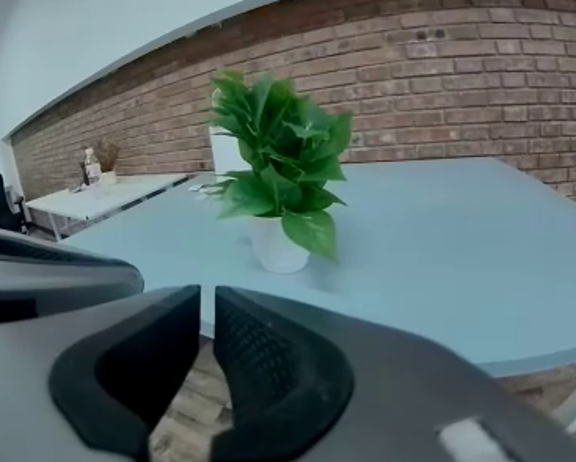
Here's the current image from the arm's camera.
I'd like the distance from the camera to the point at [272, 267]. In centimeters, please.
roughly 34.3 centimetres
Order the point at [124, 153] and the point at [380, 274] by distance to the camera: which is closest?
the point at [380, 274]
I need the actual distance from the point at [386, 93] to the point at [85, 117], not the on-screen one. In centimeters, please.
roughly 175.5 centimetres
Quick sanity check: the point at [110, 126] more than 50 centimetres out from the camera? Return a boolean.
true
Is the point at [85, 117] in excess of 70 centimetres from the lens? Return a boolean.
true
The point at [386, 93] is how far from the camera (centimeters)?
roughly 76.4 centimetres
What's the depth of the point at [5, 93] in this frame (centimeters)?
roughly 103.9 centimetres
